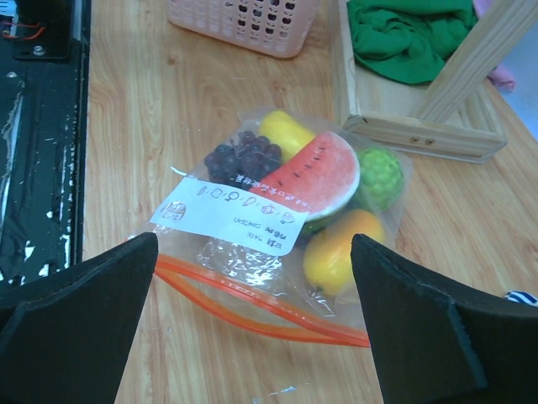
the watermelon slice located at (316,183) or the green ball located at (380,189) nearest fingertips - the watermelon slice
the white label located at (229,214) offset from gripper (L/R) - left: 2.6 cm
sensor-to-yellow fruit located at (328,252) distance - 31.9 cm
gripper lateral delta to the yellow fruit located at (328,252) - right: 6.7 cm
jaw tips to the white label located at (229,214) forward along the gripper's axis - 9.1 cm
